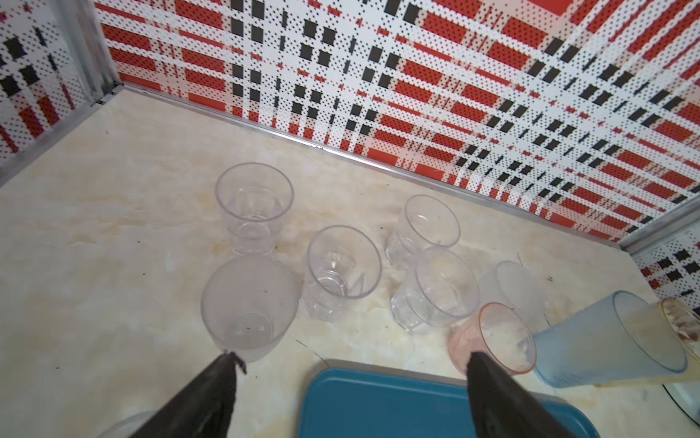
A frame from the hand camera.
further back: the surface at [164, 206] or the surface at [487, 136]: The surface at [487, 136].
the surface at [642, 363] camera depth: 0.288 meters.
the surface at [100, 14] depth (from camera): 0.413 meters.
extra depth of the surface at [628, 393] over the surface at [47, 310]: 0.157 meters.
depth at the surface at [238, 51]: 0.452 meters.
